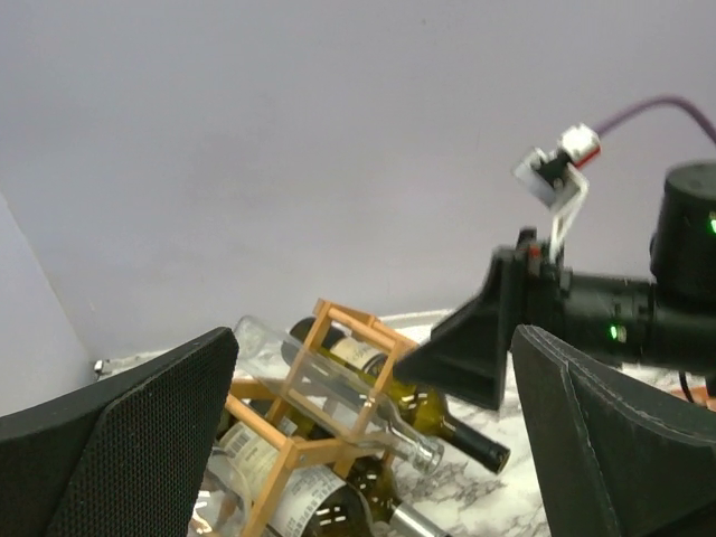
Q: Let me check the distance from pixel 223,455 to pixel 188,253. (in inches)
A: 15.9 inches
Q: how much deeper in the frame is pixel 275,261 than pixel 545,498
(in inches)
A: 26.7 inches
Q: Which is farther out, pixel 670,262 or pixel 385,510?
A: pixel 385,510
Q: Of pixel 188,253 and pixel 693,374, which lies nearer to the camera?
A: pixel 693,374
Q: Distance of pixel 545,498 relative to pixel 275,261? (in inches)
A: 27.8 inches
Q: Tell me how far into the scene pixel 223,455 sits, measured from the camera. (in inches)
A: 17.2 inches
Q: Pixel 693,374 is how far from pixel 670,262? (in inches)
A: 2.8 inches
